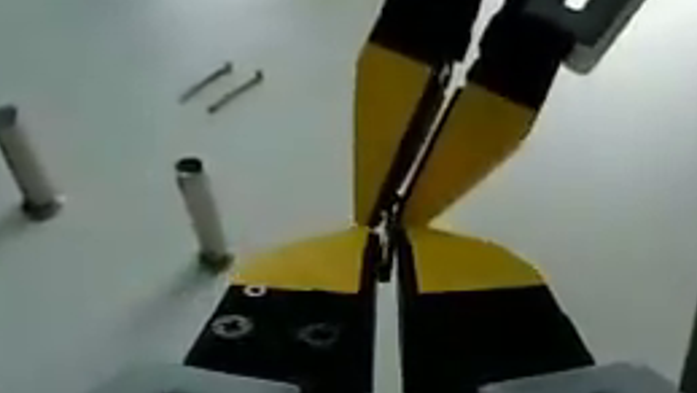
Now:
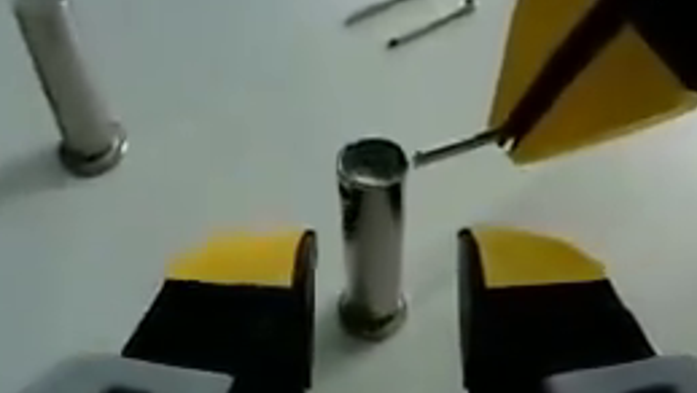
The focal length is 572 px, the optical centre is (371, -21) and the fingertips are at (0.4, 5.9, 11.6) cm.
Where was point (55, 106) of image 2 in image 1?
[17, 177]
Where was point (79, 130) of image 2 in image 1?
[36, 191]
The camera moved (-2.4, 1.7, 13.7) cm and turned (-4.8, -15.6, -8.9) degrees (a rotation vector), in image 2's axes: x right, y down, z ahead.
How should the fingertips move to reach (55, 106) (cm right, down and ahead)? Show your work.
Same point in image 1: (17, 177)
Lens distortion: too large to triangulate
Depth ≈ 16.2 cm
Right of the camera ≈ -10.3 cm
Down from the camera ≈ 4.1 cm
From the fingertips = (right, down, depth) − fingertips = (-10.3, 4.1, 16.2) − (0.4, 5.9, 11.6) = (-10.7, -1.8, 4.6) cm
Is that point where the fingertips would close? no
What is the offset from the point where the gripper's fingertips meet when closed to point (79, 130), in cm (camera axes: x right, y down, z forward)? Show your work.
Same point in image 1: (36, 191)
Lens distortion: too large to triangulate
Depth ≈ 16.7 cm
Right of the camera ≈ -9.7 cm
Down from the camera ≈ 5.0 cm
From the fingertips = (right, down, depth) − fingertips = (-9.7, 5.0, 16.7) − (0.4, 5.9, 11.6) = (-10.1, -0.9, 5.1) cm
Is that point where the fingertips would close? no
